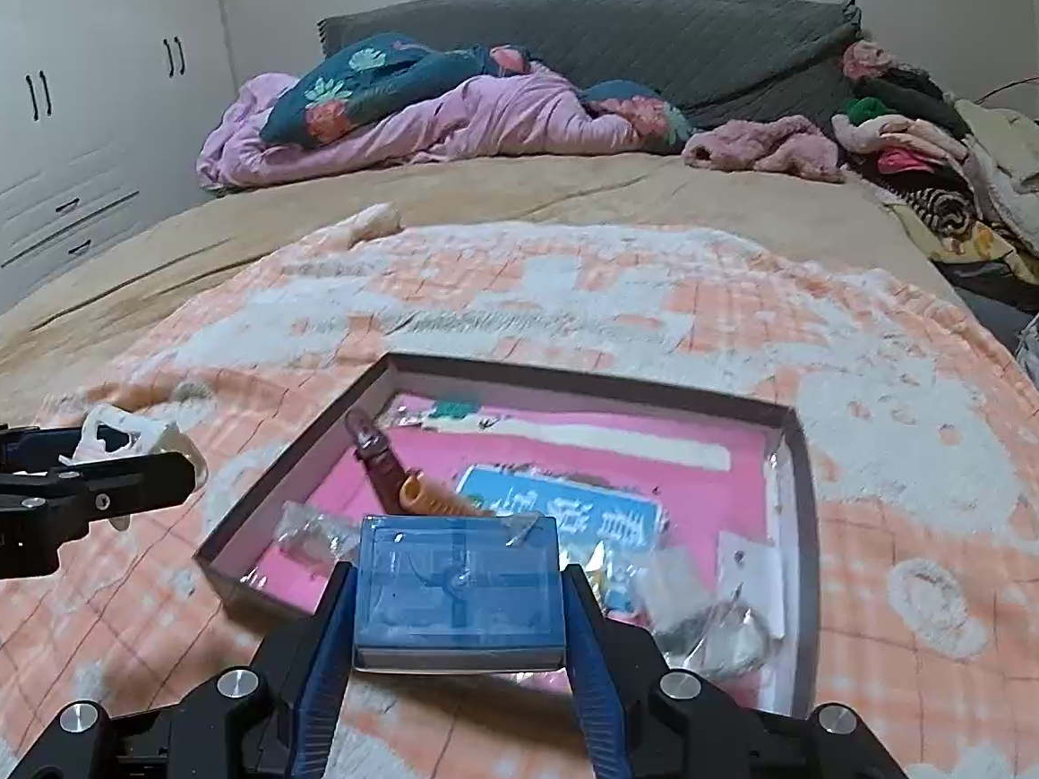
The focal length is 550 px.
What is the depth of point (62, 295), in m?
0.962
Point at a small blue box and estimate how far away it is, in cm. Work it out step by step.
Position in the image: (450, 592)
Opposite edges: (356, 594), (561, 594)
Span in the image = 561 - 356 = 205 px
Physical span: about 4.1 cm
Distance from the camera = focal length * physical span / span in the image = 550 * 4.1 / 205 = 11.0 cm
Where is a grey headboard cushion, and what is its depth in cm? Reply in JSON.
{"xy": [724, 55], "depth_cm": 137.3}
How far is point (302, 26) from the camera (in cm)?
201.5
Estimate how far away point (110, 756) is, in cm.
5.9
